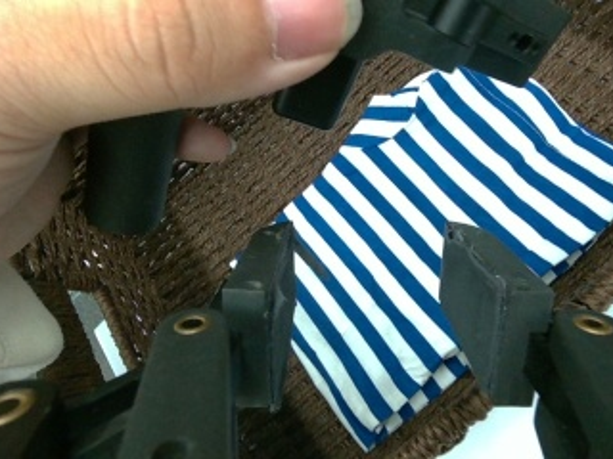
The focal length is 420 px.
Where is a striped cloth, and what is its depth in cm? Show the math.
Location: (466, 152)
Edges: (299, 357), (553, 99)
Size in pixels = sqrt((553 - 299)^2 + (357 - 99)^2) = 362 px
Physical size ≈ 20.6 cm
Depth = focal length * physical size / size in pixels = 420 * 20.6 / 362 = 23.9 cm
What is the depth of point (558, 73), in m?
0.264
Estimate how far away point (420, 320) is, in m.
0.218
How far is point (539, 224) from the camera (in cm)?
21.5
